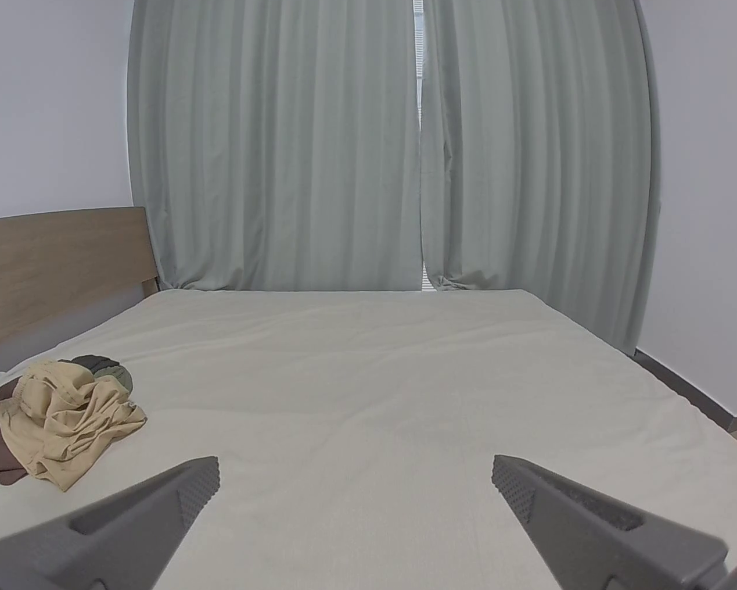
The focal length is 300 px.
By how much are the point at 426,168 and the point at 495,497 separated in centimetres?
129.0

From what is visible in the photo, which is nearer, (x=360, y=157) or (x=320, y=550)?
(x=320, y=550)

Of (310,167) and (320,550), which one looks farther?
(310,167)

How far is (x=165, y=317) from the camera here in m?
1.058

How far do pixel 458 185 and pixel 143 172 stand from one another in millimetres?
1582

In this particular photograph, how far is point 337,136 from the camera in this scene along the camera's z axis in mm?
1283

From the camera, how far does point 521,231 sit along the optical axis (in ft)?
4.595

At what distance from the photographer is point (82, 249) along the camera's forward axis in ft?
3.093

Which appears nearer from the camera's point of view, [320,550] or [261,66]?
[320,550]

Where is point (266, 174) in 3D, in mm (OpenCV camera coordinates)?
(-486, -587, 1354)

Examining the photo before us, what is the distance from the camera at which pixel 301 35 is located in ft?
3.770

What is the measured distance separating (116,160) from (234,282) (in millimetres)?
930

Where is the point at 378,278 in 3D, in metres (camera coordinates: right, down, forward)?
(0.049, -0.081, 1.488)

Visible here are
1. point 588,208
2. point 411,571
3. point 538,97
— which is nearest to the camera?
point 411,571

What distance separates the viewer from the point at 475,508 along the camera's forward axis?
13.08 inches

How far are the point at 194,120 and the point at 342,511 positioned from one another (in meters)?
1.711

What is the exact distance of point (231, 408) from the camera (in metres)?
0.549

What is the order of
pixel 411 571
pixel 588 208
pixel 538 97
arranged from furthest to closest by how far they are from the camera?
pixel 588 208
pixel 538 97
pixel 411 571

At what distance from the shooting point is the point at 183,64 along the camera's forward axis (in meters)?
1.152

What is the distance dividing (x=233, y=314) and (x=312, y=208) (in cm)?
60.9

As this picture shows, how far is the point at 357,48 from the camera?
45.44 inches

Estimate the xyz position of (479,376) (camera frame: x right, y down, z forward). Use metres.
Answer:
(0.263, 0.189, 0.672)

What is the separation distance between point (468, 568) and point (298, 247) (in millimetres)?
1402
